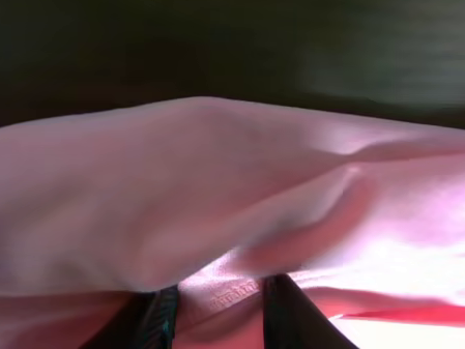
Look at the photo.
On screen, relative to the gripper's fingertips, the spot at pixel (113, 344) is lower.
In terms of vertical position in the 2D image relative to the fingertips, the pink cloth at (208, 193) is further up.
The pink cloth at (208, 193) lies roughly 3.4cm from the fingertips.
